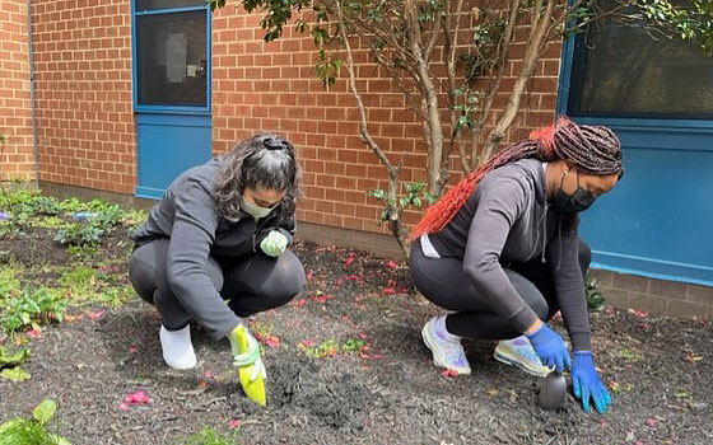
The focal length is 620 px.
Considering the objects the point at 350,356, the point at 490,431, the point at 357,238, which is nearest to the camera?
the point at 490,431

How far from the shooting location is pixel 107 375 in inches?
103

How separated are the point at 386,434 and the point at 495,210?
89 centimetres

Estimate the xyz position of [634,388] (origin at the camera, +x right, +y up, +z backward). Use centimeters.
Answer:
(120, -72, -264)

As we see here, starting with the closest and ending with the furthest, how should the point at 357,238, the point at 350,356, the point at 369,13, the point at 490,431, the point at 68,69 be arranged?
the point at 490,431 → the point at 350,356 → the point at 369,13 → the point at 357,238 → the point at 68,69

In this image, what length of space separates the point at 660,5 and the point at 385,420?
2.69m

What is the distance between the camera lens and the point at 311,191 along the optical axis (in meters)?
5.24

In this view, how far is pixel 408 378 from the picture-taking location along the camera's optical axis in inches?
105

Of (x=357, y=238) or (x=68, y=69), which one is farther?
(x=68, y=69)

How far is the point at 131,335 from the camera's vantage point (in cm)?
304

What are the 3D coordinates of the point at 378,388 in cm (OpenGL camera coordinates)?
(9, -69, -256)

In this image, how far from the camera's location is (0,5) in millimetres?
7191

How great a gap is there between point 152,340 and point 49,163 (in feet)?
18.3

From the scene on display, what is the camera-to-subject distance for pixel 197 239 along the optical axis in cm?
233

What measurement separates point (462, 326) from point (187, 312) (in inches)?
45.7

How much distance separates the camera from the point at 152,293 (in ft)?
8.83

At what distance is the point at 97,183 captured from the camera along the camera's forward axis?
7135 millimetres

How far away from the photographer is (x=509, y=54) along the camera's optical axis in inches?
161

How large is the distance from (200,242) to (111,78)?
5.18m

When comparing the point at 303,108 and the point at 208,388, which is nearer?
the point at 208,388

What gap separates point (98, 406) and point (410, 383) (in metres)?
1.22

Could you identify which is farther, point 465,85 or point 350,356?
point 465,85

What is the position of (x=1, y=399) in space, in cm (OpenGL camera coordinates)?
(-133, -66, -237)
